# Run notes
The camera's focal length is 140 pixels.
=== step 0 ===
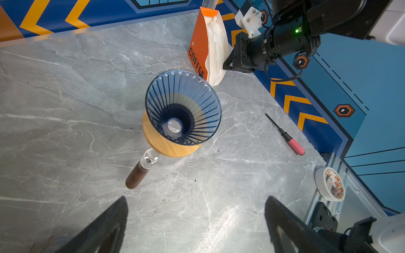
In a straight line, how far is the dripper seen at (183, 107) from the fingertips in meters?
0.152 m
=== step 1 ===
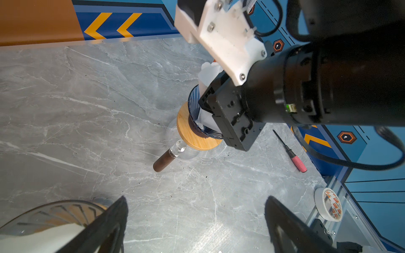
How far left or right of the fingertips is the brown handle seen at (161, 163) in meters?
0.067 m to the left
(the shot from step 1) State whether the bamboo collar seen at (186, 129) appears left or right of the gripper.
Left
